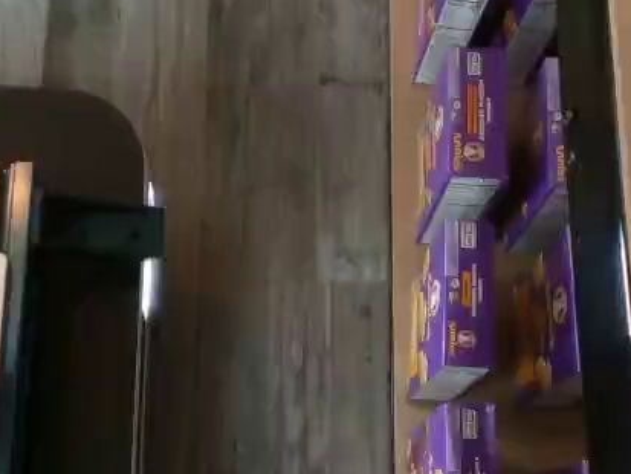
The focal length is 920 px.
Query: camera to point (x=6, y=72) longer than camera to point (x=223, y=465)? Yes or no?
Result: Yes.
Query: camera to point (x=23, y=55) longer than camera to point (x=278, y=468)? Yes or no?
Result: Yes.
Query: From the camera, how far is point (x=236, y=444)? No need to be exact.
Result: Point (x=236, y=444) sits about 40 inches away.
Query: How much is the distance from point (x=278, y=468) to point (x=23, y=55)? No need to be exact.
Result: approx 24 inches
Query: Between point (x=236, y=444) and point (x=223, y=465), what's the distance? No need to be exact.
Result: That's roughly 1 inch.
